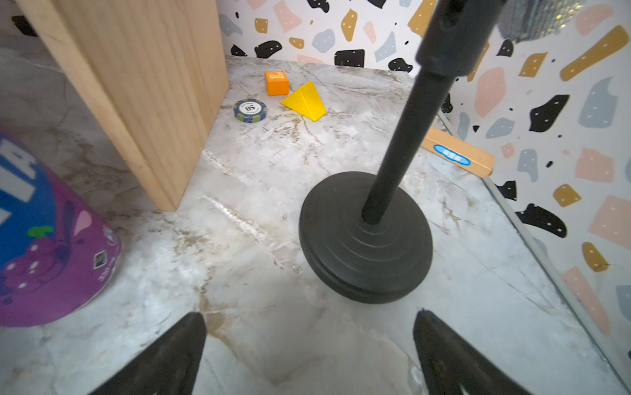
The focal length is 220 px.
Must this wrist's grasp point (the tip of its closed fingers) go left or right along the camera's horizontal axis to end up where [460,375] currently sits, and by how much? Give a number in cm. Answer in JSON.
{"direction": "right", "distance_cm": 4.5}

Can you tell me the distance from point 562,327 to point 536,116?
0.229 metres

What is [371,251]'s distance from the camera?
16.5 cm

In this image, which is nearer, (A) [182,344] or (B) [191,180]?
(A) [182,344]

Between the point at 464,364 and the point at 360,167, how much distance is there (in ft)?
0.637

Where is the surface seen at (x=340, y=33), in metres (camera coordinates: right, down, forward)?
(0.051, -0.259, 0.379)

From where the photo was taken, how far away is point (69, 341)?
5.06 inches

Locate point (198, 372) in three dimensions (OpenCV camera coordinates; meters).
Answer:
(-0.065, 0.095, 0.127)

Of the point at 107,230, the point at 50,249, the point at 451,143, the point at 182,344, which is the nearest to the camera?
the point at 182,344

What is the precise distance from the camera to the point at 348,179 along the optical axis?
20.6cm

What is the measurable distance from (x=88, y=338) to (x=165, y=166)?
10.8 centimetres

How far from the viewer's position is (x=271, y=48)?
38.7cm

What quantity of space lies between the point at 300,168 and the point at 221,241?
4.06 inches

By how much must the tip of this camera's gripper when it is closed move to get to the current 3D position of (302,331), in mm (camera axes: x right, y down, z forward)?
(-6, 32, 51)

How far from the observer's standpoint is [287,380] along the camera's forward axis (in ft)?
0.426

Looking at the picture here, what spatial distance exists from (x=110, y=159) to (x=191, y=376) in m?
0.212

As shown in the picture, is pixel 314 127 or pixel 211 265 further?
pixel 314 127

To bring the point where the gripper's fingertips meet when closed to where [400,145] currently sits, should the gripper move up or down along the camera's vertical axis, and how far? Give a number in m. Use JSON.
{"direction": "up", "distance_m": 0.076}

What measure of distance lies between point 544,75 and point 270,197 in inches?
13.79

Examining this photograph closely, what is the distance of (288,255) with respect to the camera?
6.88 inches

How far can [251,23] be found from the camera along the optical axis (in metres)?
0.360

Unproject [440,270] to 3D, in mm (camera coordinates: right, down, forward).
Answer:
(107, 58, 183)

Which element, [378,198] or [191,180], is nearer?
[378,198]

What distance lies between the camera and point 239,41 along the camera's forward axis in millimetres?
377

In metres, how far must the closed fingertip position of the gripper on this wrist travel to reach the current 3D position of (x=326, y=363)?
0.063

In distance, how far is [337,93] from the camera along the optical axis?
335mm

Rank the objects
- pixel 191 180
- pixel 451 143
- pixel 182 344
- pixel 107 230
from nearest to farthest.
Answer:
pixel 182 344
pixel 107 230
pixel 191 180
pixel 451 143
